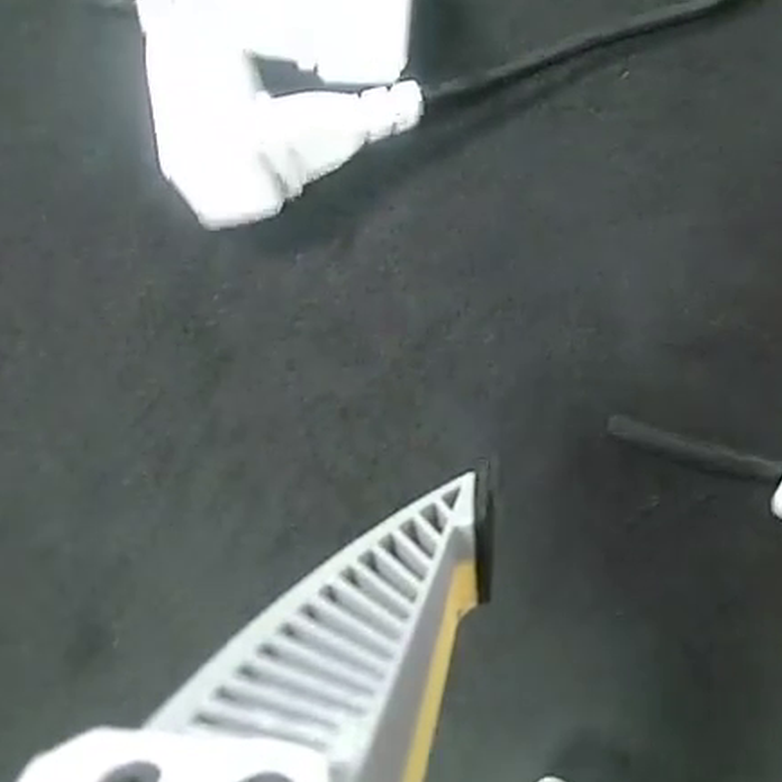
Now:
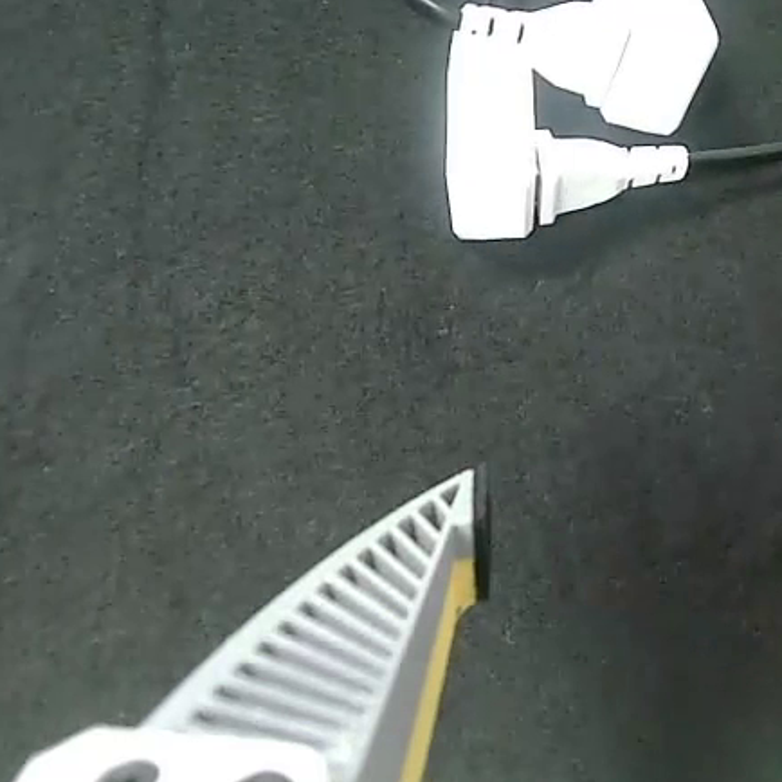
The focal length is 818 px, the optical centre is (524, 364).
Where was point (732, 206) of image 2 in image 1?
[482, 136]
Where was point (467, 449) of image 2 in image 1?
[256, 434]
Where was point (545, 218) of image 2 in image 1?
[292, 192]
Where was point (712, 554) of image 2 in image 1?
[515, 478]
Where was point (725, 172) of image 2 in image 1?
[463, 104]
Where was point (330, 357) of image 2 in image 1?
[98, 374]
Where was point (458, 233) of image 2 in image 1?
[207, 224]
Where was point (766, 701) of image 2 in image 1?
[588, 606]
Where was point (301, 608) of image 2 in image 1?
on the gripper
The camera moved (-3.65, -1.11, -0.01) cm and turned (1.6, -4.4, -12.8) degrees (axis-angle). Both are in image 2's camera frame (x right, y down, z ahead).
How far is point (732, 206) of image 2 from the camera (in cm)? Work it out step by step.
In image 1: (482, 136)
Lens distortion: small
With the camera's turn undone = (482, 136) rotated by (-1.6, 4.4, 12.8) degrees = (593, 163)
Shift in x = 593 - 732 = -139 px
Pixels from centre = 593 - 524 = 69 px
Depth = (focal length · move right - pixels from centre · move ahead) / shift = (818 · (-3.65) - 69 · (-0.01)) / (-139) = (-2985.7 - (-0.69)) / (-139) = -2985.01 / (-139) = 21.5 cm
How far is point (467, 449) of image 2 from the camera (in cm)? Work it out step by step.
In image 1: (256, 434)
Lens distortion: small
With the camera's turn undone = (256, 434) rotated by (-1.6, 4.4, 12.8) degrees = (312, 402)
Shift in x = 312 - 467 = -155 px
Pixels from centre = 312 - 524 = -212 px
Depth = (focal length · move right - pixels from centre · move ahead) / shift = (818 · (-3.65) - (-212) · (-0.01)) / (-155) = (-2985.7 - 2.12) / (-155) = -2987.82 / (-155) = 19.3 cm
